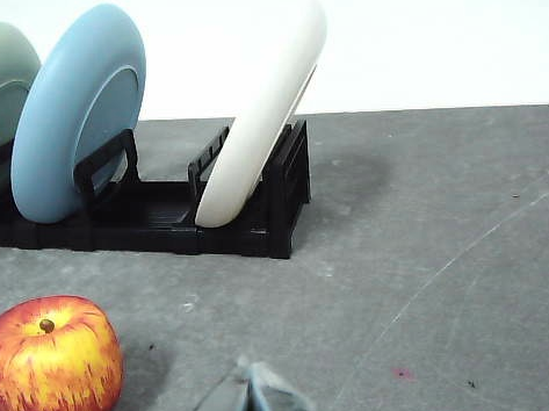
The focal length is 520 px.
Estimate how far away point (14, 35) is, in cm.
44.3
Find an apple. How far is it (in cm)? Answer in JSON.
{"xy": [49, 352], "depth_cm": 25.1}
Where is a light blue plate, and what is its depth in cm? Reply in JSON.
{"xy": [85, 96], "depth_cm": 39.5}
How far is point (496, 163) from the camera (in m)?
0.534
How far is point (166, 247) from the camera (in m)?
0.450
